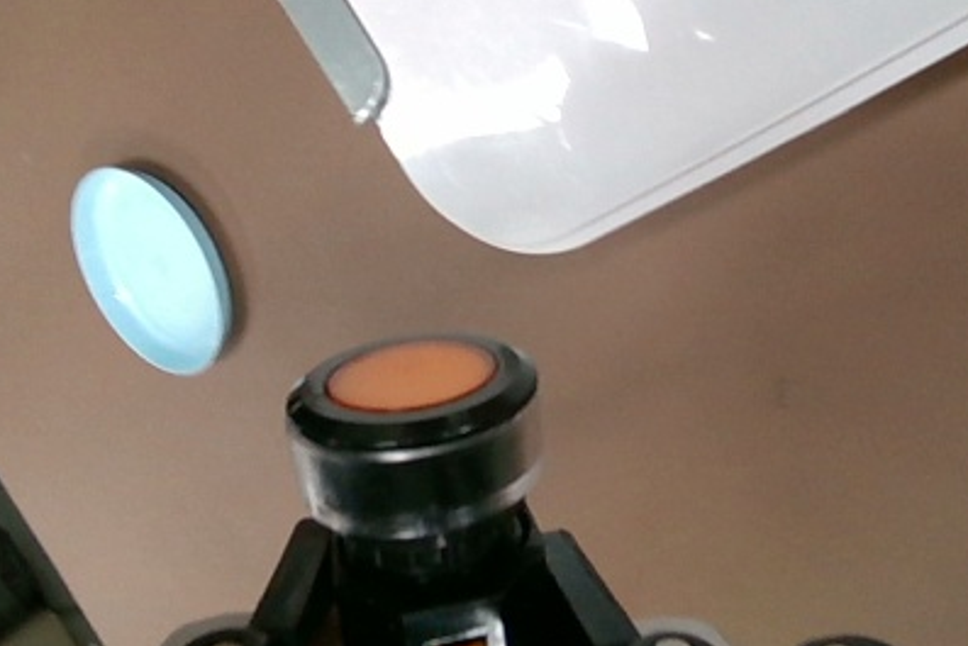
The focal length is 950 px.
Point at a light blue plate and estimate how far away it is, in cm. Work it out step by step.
Location: (147, 257)
Edge pixels: (89, 173), (213, 359)
Apparent span = √((213 - 89)² + (359 - 173)²) = 224 px
Physical span ≈ 18.7 cm
Distance = focal length × physical span / apparent span = 950 × 18.7 / 224 = 79.3 cm
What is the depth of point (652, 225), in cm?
51.7
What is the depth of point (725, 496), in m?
0.555
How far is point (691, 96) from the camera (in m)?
0.312
